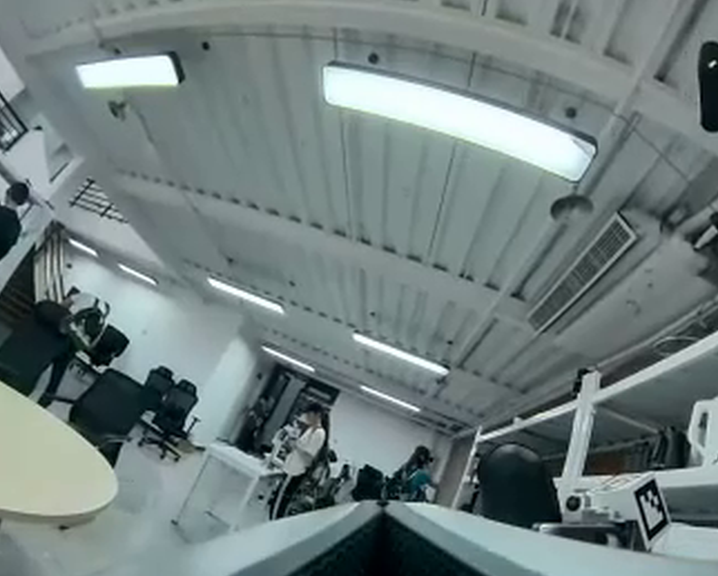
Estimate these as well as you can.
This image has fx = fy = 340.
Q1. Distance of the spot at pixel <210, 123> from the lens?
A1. 2.6 m

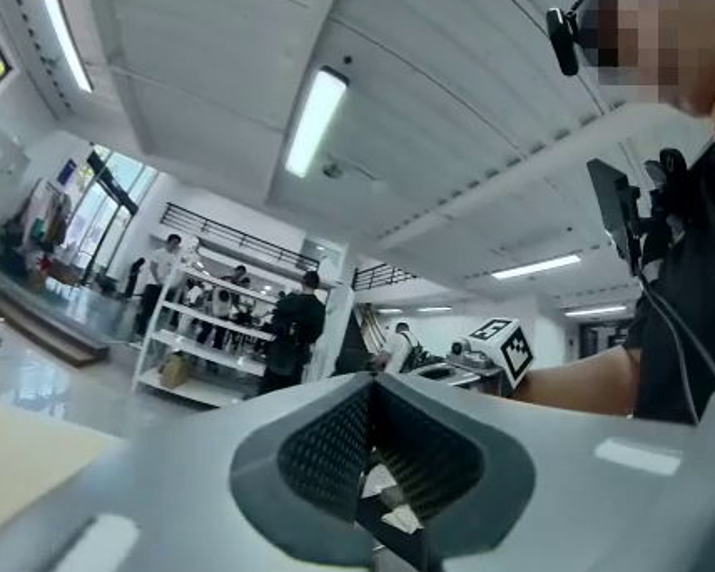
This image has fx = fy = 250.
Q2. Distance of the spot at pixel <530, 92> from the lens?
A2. 1.2 m

